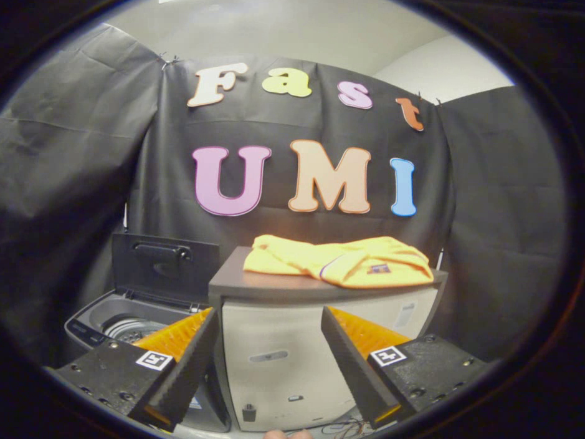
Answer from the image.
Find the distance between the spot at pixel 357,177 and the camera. 73.9 cm
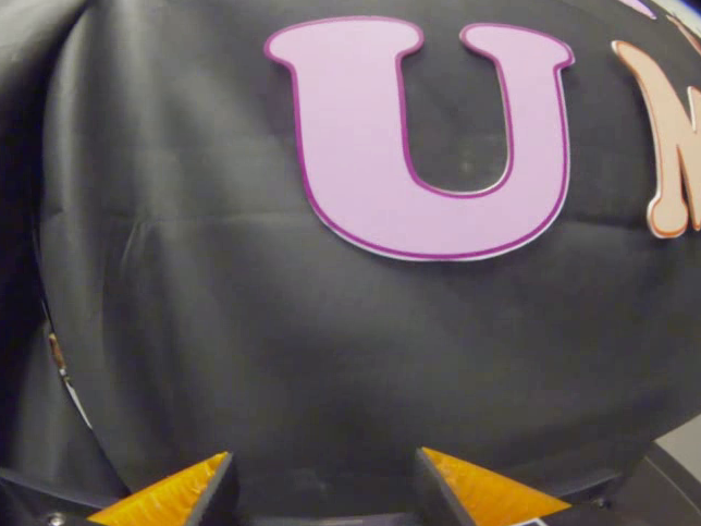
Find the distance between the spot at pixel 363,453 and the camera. 37.1 cm
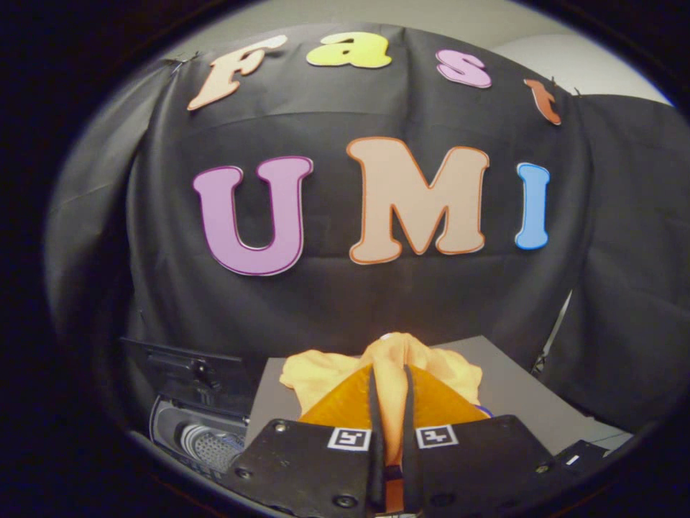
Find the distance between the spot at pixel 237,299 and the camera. 55.5 cm
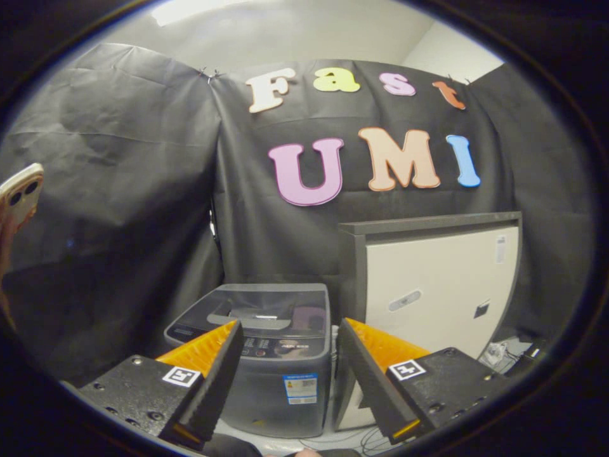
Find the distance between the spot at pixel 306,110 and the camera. 76.0 cm
